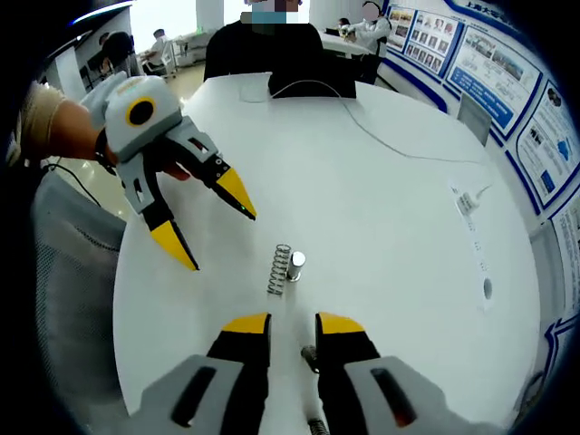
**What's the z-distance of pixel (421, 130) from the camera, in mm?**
391

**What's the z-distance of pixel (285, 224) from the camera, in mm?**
224

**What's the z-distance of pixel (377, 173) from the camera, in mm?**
279

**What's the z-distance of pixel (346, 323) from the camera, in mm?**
84

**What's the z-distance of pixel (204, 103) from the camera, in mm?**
354

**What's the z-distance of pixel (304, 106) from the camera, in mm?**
361

